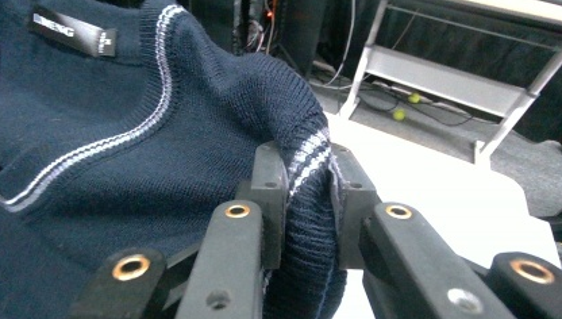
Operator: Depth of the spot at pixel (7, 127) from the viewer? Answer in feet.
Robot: approximately 0.6ft
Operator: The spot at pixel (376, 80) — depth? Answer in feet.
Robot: approximately 6.3ft
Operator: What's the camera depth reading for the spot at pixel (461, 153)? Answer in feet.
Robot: approximately 5.1ft
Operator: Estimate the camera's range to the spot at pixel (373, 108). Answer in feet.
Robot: approximately 5.8ft
